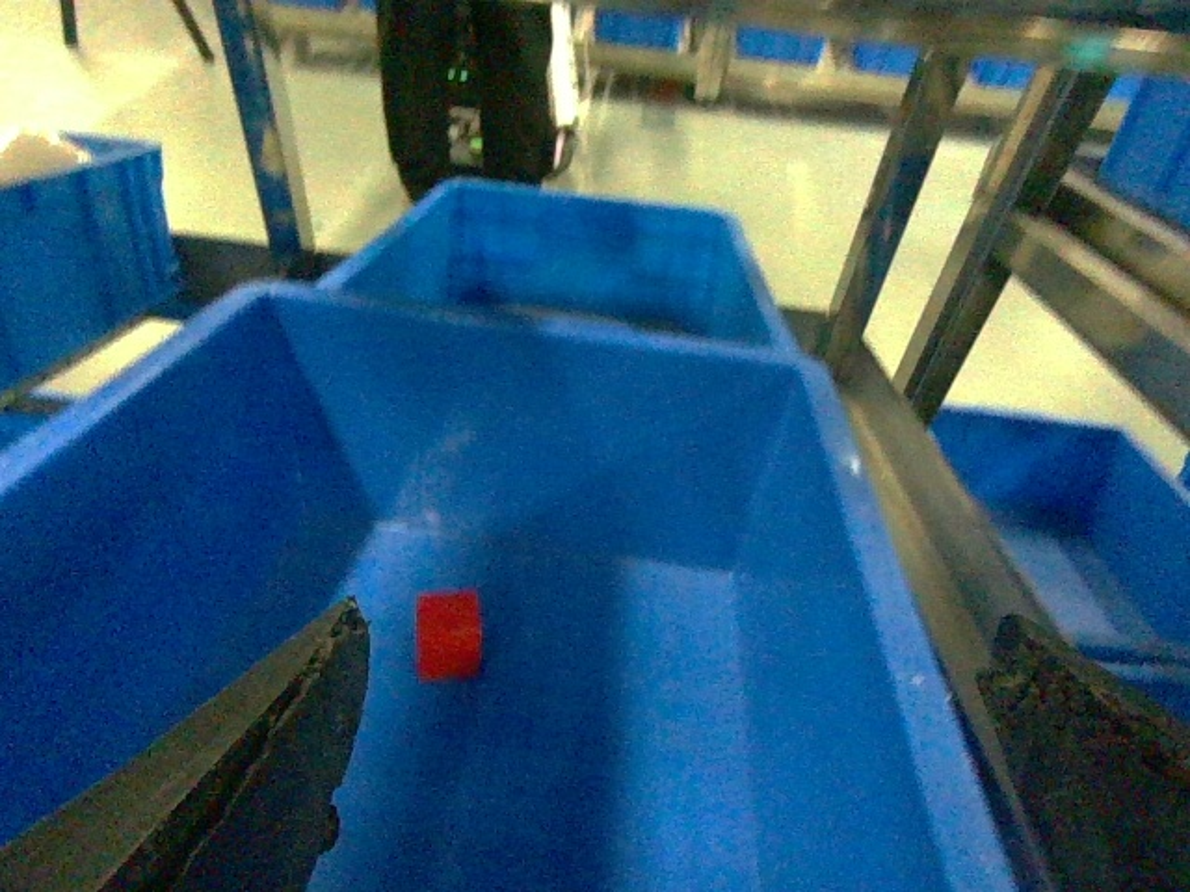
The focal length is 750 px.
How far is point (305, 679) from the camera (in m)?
0.081
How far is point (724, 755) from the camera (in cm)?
41.8
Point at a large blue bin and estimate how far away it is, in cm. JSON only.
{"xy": [666, 268], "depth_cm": 87.3}
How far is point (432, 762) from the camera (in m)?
0.393
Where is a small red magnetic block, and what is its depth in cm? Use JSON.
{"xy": [449, 614], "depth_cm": 43.0}
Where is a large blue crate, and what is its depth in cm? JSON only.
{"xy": [88, 261], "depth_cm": 74.3}
